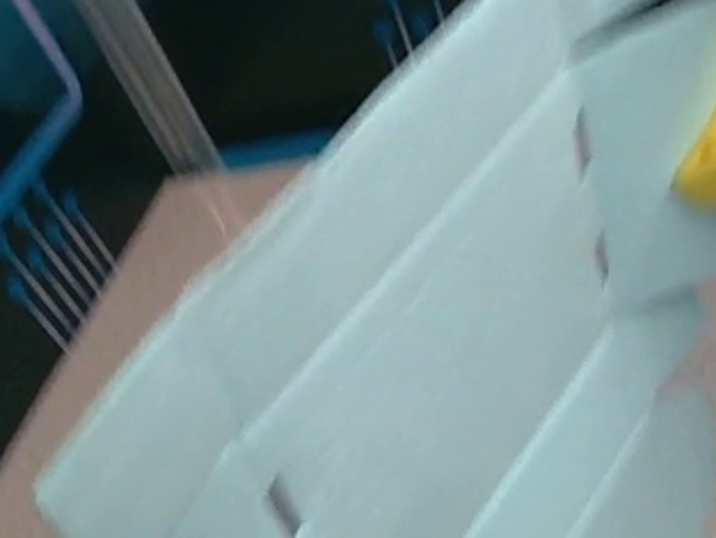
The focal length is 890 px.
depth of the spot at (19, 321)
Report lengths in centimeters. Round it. 76
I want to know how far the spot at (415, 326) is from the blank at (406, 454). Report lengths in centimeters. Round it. 3
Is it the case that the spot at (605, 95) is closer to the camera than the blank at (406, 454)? no
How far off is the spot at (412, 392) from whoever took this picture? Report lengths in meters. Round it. 0.23
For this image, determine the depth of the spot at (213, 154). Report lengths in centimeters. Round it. 98
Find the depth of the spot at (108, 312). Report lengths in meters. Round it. 0.83
